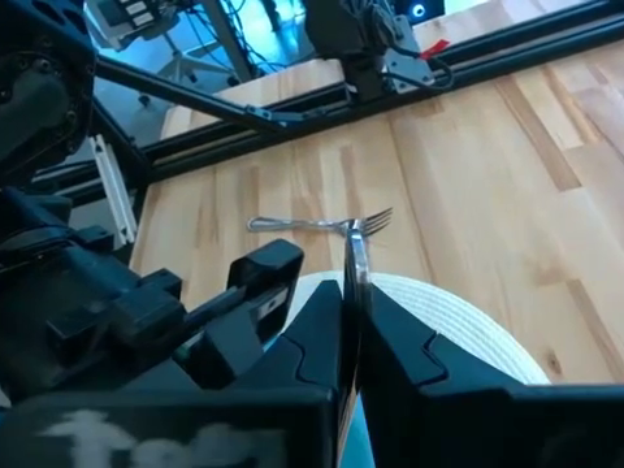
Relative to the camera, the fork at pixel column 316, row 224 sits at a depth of 19.4 inches.
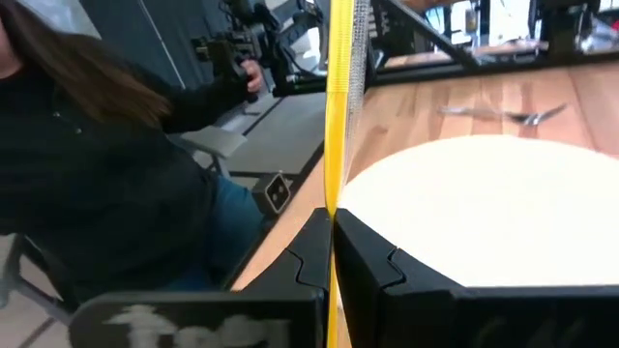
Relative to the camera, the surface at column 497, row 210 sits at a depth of 13.6 inches.
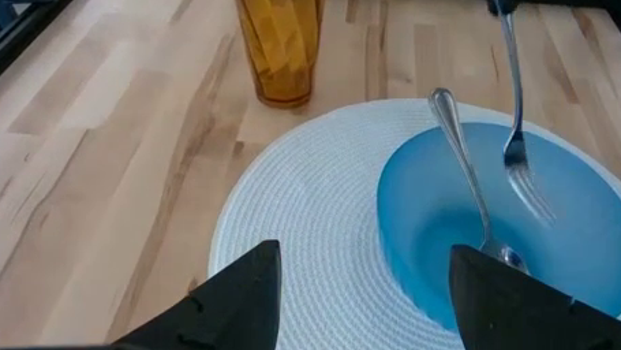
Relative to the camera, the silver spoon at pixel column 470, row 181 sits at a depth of 13.8 inches.
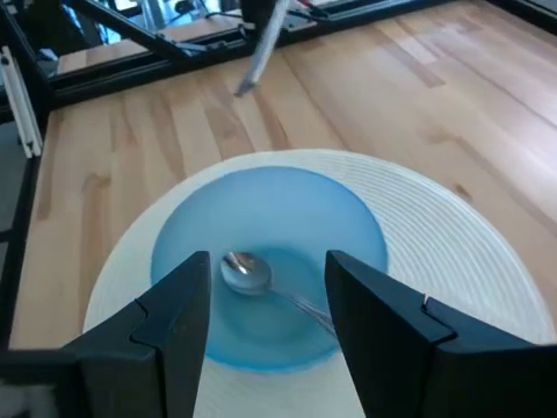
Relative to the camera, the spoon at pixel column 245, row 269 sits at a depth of 12.8 inches.
